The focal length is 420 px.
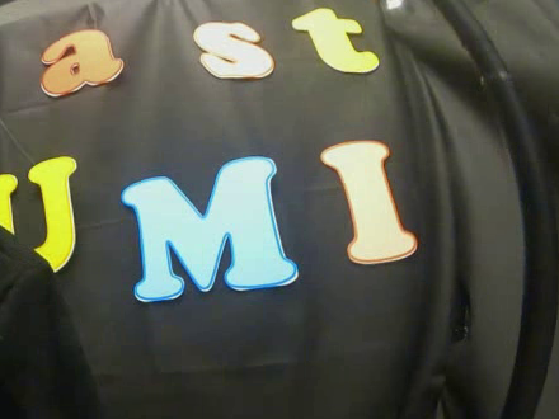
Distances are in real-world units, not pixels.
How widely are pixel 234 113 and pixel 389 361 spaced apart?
2.486 feet

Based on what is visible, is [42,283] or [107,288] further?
[107,288]

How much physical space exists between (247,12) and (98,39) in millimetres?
450

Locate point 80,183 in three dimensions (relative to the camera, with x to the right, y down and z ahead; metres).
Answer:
(-0.464, -0.083, 0.891)

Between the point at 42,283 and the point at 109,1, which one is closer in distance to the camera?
the point at 42,283

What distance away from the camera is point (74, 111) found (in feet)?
3.112

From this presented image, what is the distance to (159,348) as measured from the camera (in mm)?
808

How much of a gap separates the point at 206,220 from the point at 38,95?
610 mm

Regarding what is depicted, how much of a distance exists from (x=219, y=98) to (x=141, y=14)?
1.327 feet

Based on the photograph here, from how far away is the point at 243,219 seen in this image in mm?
920

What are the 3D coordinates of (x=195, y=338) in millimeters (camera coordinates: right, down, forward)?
(-176, 316, 829)

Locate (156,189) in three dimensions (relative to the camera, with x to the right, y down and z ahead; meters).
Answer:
(-0.278, -0.053, 0.910)

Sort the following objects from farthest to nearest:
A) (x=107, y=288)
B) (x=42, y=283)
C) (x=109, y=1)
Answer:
(x=109, y=1), (x=107, y=288), (x=42, y=283)

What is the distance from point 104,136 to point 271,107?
0.427 meters

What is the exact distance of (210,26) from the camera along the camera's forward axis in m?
1.085

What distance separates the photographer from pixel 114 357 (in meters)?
0.785

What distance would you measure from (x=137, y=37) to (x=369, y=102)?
64.7 cm

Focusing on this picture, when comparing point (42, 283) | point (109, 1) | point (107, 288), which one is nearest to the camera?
point (42, 283)

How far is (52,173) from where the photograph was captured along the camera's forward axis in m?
0.886

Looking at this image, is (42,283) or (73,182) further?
(73,182)

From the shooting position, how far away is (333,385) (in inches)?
33.80

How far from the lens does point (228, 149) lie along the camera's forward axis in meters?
0.969

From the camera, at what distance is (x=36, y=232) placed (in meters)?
0.838
